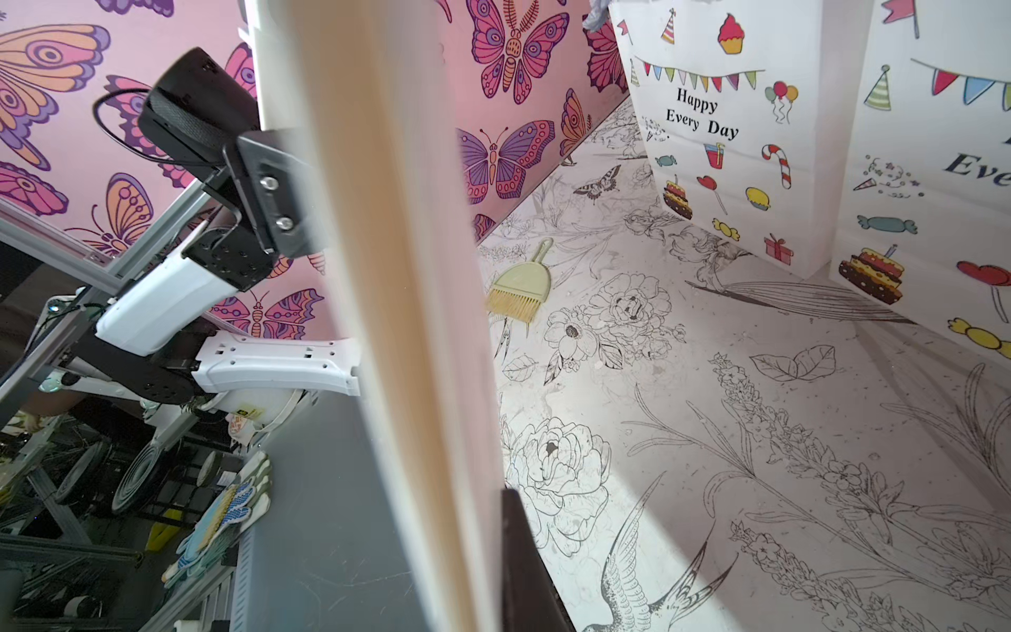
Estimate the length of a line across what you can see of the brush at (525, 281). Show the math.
True size ≈ 14.6 cm
Endpoints: (502, 315), (551, 245)
Apparent size = √((551 − 502)² + (315 − 245)²) = 85 px
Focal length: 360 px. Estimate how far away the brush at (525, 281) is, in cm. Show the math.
Distance from the camera = focal length × true size ÷ apparent size = 360 × 14.6 ÷ 85 = 61.8 cm
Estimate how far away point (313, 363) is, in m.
0.463
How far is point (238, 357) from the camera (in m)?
0.442
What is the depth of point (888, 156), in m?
0.244
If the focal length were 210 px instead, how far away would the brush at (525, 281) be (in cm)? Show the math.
Distance from the camera = focal length × true size ÷ apparent size = 210 × 14.6 ÷ 85 = 36.1 cm
